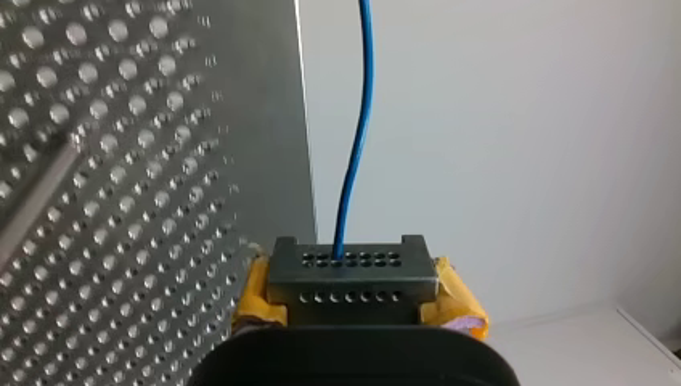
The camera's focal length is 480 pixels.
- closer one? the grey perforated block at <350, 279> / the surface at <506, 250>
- The grey perforated block at <350, 279>, I think.
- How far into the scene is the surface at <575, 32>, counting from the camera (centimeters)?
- About 107.8 cm from the camera.
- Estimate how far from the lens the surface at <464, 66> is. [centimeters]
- Roughly 104.1 cm.
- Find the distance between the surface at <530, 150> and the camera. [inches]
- Close to 46.6 in.
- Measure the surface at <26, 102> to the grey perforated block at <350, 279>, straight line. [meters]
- Around 0.229 m.
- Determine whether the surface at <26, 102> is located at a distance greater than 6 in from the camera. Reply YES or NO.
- YES
